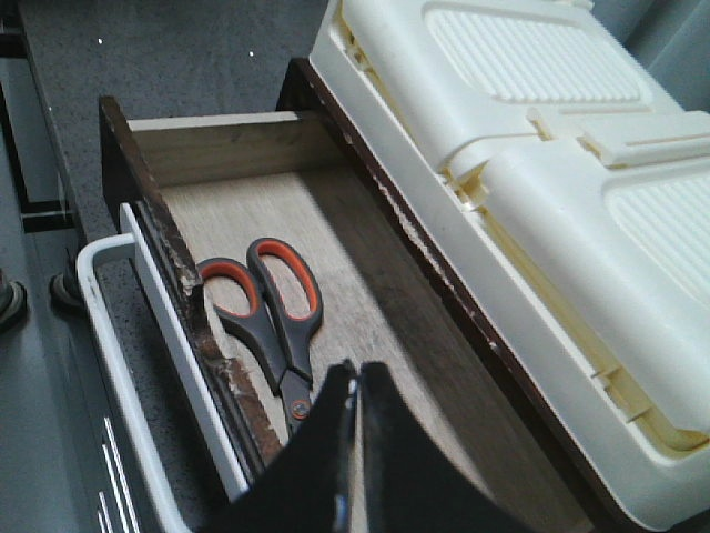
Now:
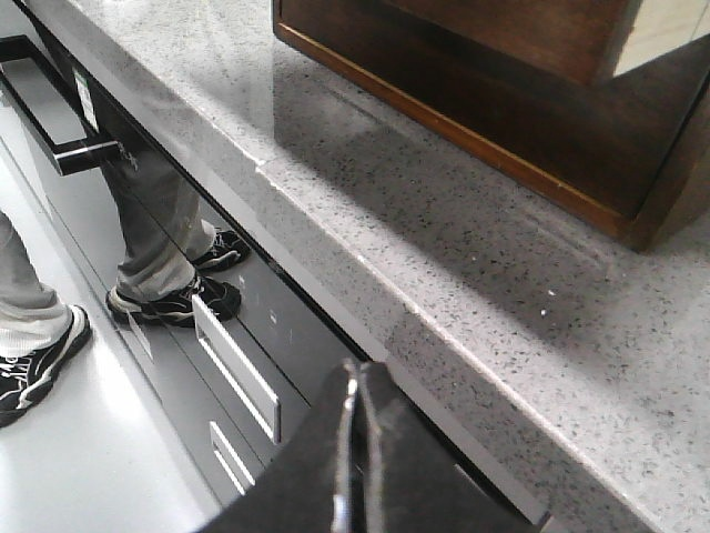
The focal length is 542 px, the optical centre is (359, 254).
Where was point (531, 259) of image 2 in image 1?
out of view
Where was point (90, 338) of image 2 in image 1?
[23, 321]
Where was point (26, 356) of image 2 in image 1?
out of view
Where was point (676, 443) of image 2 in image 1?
out of view
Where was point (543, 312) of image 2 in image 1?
out of view
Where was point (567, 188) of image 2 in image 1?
out of view
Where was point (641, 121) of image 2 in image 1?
out of view
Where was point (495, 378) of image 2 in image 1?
out of view
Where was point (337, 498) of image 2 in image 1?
on the gripper
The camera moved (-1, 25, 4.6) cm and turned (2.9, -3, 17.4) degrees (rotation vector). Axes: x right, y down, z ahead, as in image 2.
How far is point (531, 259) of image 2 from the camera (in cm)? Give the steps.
Match in image 1: out of view, so can't triangulate
Estimated depth ≈ 27.5 cm
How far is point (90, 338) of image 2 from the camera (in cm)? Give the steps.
Match in image 1: (23, 321)
Lens distortion: small
With the camera's turn undone = (23, 321) rotated by (-2.9, 3, -17.4) degrees = (95, 438)
Shift in y = 438 - 338 = 100 px
Pixels from centre = 438 - 254 = 184 px
Depth = (focal length · move down - pixels from centre · move ahead) / shift = (542 · 25 - 184 · 4.6) / 100 = (13550 - 846.4) / 100 = 12703.6 / 100 = 127.0 cm
